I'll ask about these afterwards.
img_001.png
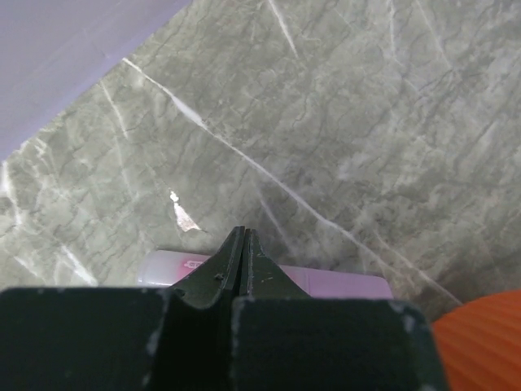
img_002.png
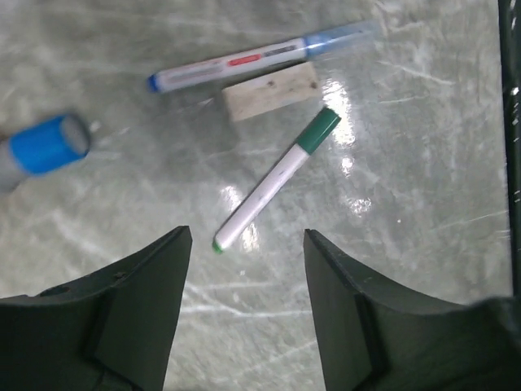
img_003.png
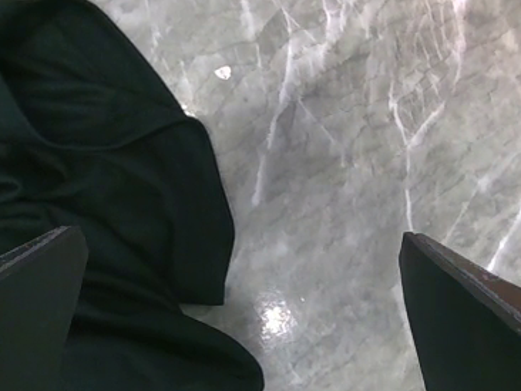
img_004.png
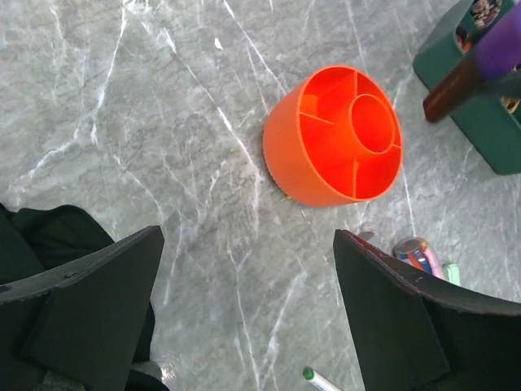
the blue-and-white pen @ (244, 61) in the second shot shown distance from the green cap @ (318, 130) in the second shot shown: 6.2 cm
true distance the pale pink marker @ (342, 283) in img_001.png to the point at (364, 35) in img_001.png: 13.3 cm
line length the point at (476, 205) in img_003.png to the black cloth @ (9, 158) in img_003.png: 22.8 cm
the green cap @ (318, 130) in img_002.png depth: 20.4 cm
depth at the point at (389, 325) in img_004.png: 8.7 cm
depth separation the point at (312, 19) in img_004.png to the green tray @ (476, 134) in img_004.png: 9.0 cm
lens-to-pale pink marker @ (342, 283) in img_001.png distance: 15.3 cm
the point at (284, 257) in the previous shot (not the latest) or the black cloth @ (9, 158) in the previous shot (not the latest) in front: the black cloth @ (9, 158) in the previous shot (not the latest)
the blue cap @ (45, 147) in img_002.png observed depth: 17.6 cm
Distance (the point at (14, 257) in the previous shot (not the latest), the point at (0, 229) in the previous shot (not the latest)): 12.4 cm
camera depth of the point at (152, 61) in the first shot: 17.3 cm
